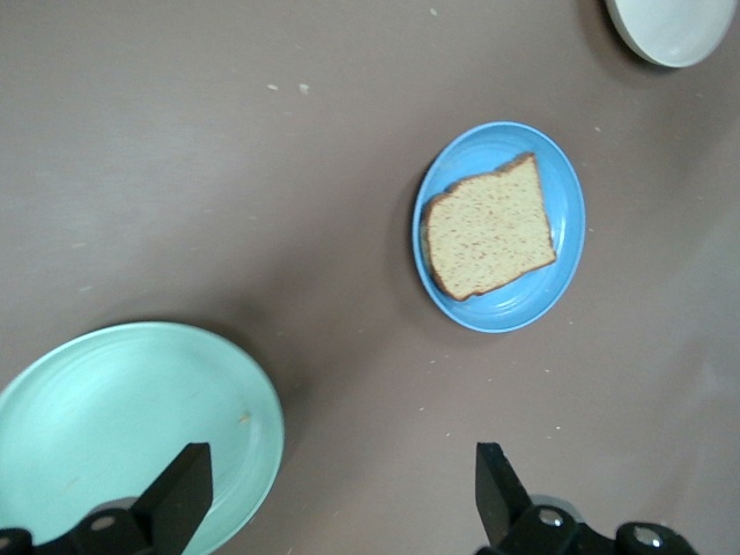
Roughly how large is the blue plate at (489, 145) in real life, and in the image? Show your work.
Actual span ≈ 20.0 cm
Edges: (498, 123), (498, 332)
Apparent span = 332 - 123 = 209 px
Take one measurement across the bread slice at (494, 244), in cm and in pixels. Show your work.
Actual span ≈ 10.8 cm
Edges: (467, 178), (510, 281)
Apparent span = √((510 - 467)² + (281 - 178)²) = 112 px
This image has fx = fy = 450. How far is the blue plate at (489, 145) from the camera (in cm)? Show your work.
Depth = focal length · actual span / apparent span = 450 · 20.0 / 209 = 43.1 cm
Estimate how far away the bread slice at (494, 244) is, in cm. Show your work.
Depth = focal length · actual span / apparent span = 450 · 10.8 / 112 = 43.4 cm
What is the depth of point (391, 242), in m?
0.411
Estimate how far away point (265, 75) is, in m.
0.352
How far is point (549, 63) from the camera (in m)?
0.453
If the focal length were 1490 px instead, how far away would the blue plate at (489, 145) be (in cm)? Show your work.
Depth = focal length · actual span / apparent span = 1490 · 20.0 / 209 = 142.6 cm
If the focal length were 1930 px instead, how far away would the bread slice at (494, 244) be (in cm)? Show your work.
Depth = focal length · actual span / apparent span = 1930 · 10.8 / 112 = 186.1 cm
